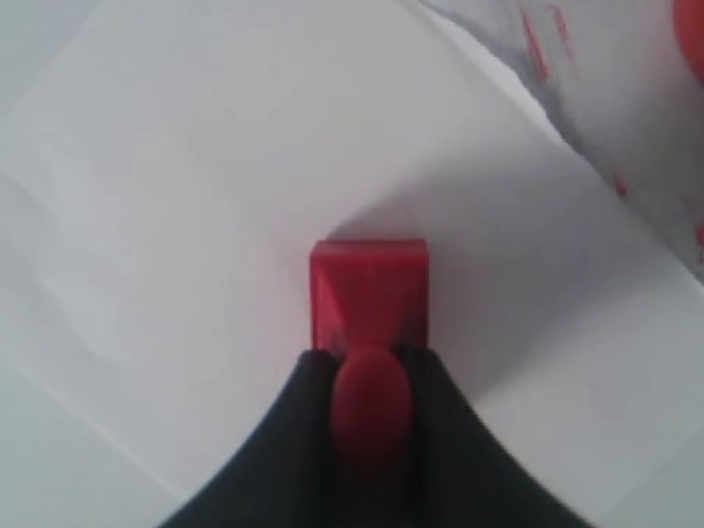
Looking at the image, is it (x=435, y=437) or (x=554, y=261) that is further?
(x=554, y=261)

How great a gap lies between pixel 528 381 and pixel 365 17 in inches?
2.81

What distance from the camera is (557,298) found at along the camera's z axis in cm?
12.7

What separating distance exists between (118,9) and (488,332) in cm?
8.5

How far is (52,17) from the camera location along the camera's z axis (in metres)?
0.117

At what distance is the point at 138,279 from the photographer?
128mm

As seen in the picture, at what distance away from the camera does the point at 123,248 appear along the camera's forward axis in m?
0.127

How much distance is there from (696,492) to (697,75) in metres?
0.077

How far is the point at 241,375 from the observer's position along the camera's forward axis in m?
0.133

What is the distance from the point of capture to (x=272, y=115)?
0.394 ft

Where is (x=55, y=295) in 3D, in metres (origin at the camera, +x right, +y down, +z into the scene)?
(-0.054, 0.006, 0.129)

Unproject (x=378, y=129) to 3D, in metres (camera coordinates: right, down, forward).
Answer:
(0.005, -0.023, 0.120)

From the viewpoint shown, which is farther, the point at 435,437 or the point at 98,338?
the point at 98,338

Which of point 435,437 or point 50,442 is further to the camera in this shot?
point 50,442

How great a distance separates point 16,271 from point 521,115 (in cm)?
9.4

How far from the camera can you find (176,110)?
0.120 meters

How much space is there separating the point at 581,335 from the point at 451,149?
42mm

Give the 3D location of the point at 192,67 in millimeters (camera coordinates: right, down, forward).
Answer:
(-27, -33, 119)

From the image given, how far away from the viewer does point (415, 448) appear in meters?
0.096

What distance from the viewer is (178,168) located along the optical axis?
123 millimetres
